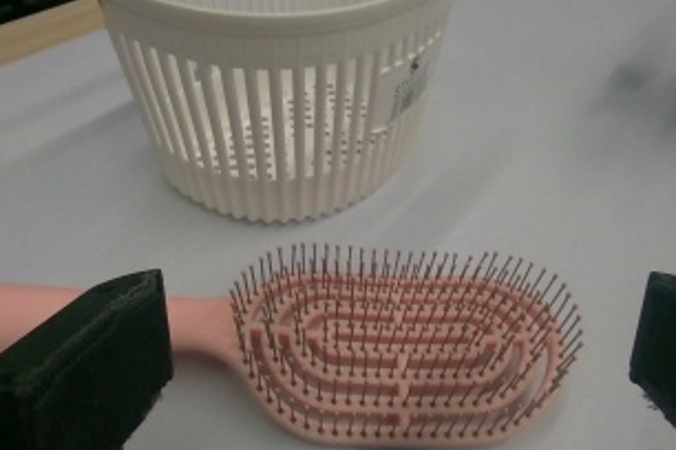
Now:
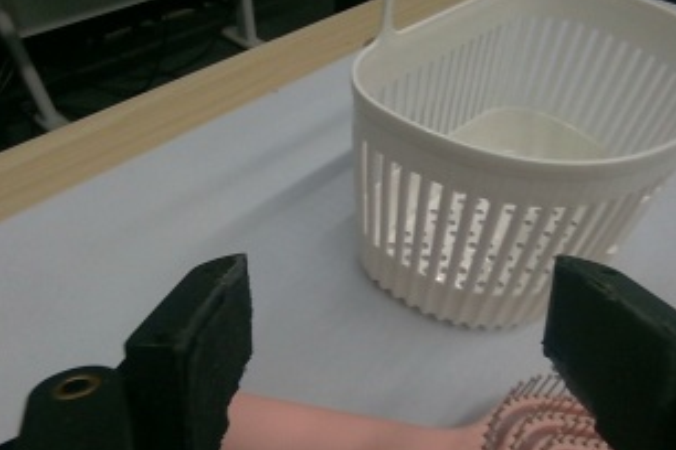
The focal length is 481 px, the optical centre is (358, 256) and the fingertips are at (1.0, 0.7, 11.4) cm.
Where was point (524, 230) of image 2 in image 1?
[283, 98]
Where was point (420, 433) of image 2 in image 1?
[186, 303]
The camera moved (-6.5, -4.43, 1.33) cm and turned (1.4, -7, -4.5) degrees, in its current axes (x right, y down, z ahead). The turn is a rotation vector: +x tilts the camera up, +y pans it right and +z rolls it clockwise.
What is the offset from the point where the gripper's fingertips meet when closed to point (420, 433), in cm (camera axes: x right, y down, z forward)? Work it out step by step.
Match in image 1: (186, 303)
Lens distortion: small
Without the rotation = (186, 303) rotated by (-1.4, 7, 4.5) degrees = (246, 302)
Parallax in x = 246 - 420 = -174 px
Pixels from centre = 246 - 358 = -112 px
Depth = (focal length * move right - pixels from centre * move ahead) / parallax = (481 * (-6.5) - (-112) * 1.33) / (-174) = (-3126.5 - (-148.96)) / (-174) = -2977.54 / (-174) = 17.1 cm
Right of the camera = (x - centre x) * depth / focal length = (420 - 358) * 17.1 / 481 = 2.2 cm
Down from the camera = (y - centre y) * depth / focal length = (433 - 256) * 17.1 / 481 = 6.3 cm
From the fingertips = (right, down, depth) - fingertips = (2.2, 6.3, 17.1) - (1.0, 0.7, 11.4) = (1.2, 5.6, 5.7) cm
Is that point where the fingertips would close? no
